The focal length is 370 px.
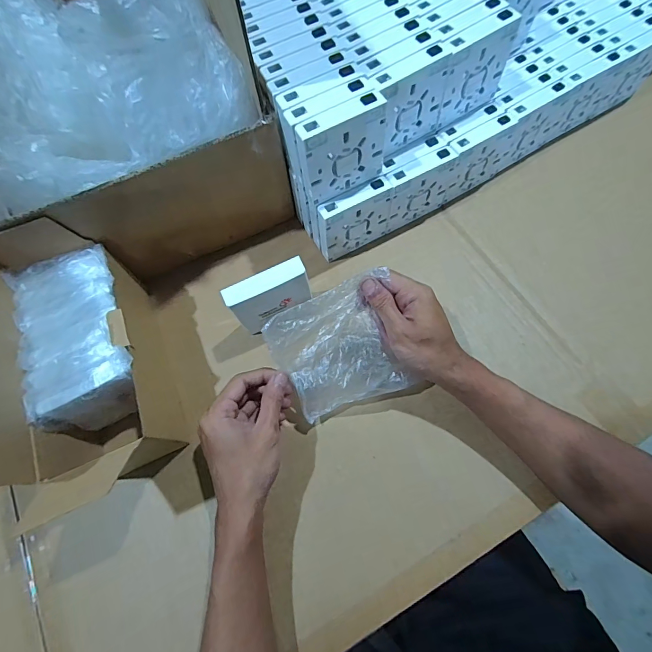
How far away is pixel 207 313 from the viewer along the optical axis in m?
0.449

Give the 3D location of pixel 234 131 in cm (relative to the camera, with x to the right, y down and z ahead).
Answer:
(-8.8, -18.8, 35.6)

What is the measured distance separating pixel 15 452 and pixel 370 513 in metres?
0.311

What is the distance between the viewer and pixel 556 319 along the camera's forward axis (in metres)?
0.429

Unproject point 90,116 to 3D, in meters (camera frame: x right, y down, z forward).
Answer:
(-0.229, -0.203, 0.358)

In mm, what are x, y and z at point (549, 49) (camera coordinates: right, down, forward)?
(279, -345, 460)

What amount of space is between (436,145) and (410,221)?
0.094m

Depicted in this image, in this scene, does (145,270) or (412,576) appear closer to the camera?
(412,576)

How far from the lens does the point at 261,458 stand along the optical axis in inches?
12.69

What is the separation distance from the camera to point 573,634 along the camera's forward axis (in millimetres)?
359

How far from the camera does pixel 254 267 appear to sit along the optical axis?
47.5cm

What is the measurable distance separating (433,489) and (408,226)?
0.319 metres

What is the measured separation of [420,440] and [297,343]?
0.165 meters

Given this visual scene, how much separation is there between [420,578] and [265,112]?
1.519 ft

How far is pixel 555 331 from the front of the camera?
0.423m

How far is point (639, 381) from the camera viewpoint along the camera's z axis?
0.397 metres

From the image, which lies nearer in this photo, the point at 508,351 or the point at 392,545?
the point at 392,545

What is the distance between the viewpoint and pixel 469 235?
0.477 metres

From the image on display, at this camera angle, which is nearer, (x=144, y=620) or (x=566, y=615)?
(x=144, y=620)

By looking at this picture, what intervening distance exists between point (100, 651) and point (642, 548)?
0.476m

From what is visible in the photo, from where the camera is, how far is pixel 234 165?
0.377 m
